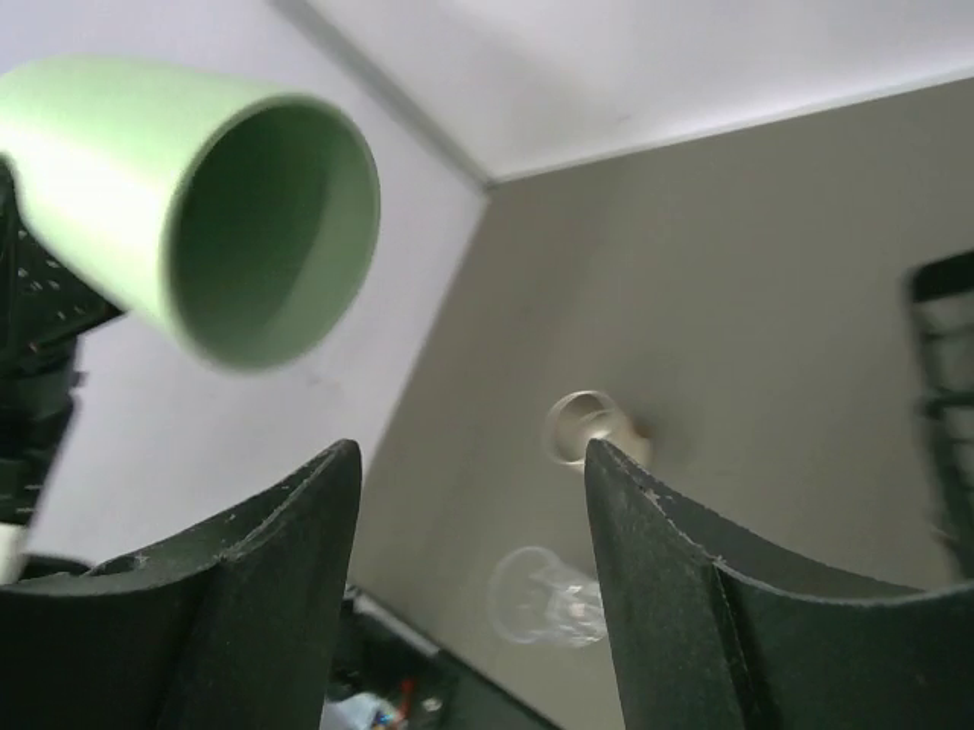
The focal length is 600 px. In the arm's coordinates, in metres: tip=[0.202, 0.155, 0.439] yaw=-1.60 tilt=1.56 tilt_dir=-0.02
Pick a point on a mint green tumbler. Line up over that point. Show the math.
Mint green tumbler: pixel (210, 198)
Where the gripper would land: (898, 702)
Error right in the picture ≈ -0.056 m
Error up in the picture ≈ 0.086 m
Picture right, in the arm's axes = (cos(yaw), sin(yaw)) = (cos(-1.60), sin(-1.60)) = (-0.029, -1.000)
Picture up, in the arm's axes = (-sin(yaw), cos(yaw)) = (1.000, -0.029)
Move = error right × picture right + error up × picture up = -0.056 × (-0.029, -1.000) + 0.086 × (1.000, -0.029) = (0.088, 0.054) m
New position = tip + move = (0.202, 0.155) + (0.088, 0.054) = (0.290, 0.209) m
Distance to move = √(0.088² + 0.054²) = 0.103 m
Lined up before the move (within 0.02 m)? 0.103 ≥ 0.02, so no
